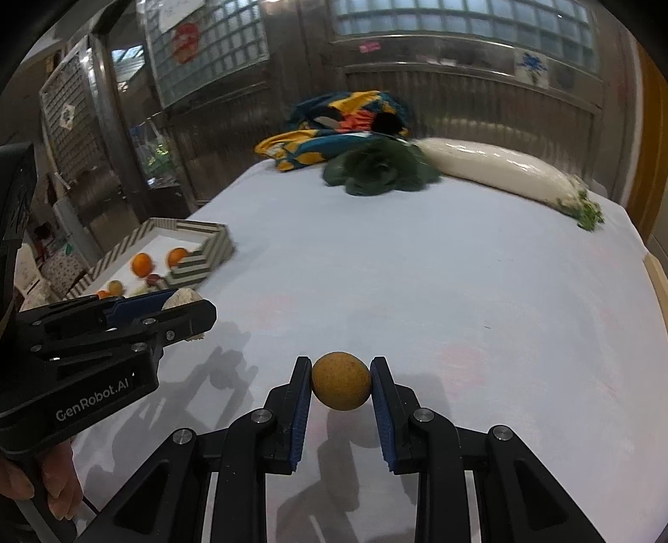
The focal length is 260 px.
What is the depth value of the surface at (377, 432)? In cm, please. 13.0 cm.
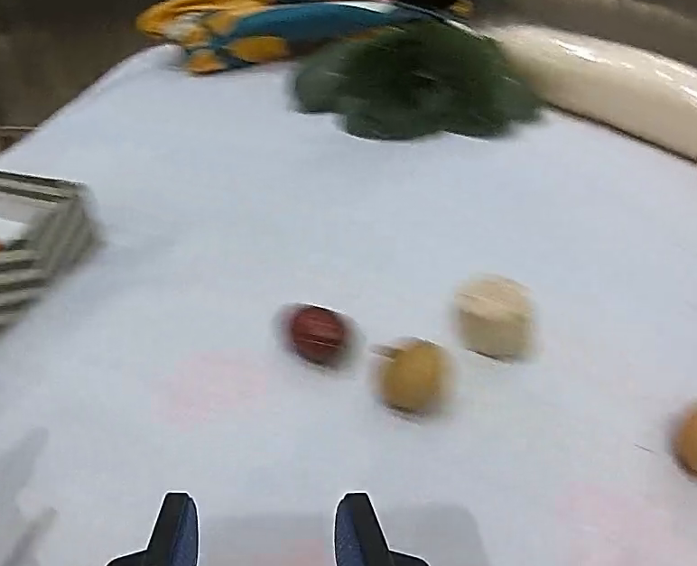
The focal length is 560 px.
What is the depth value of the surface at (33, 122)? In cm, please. 99.8 cm.
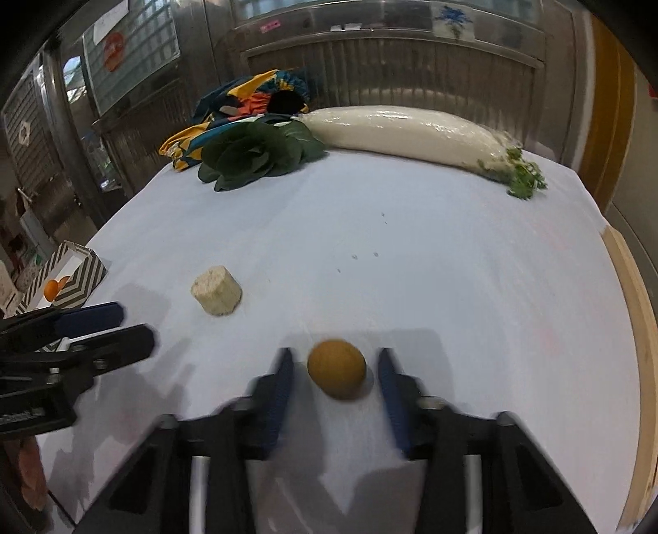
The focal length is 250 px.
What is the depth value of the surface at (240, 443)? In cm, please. 6.2 cm.
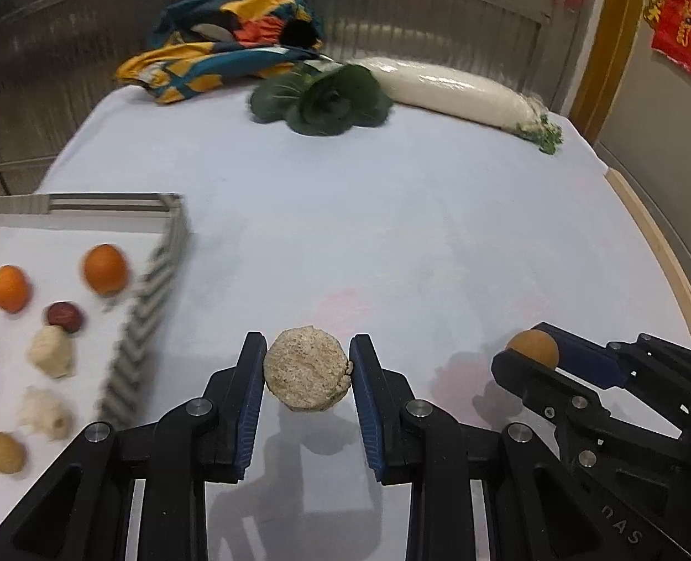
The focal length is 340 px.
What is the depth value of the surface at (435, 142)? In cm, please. 36.8 cm.
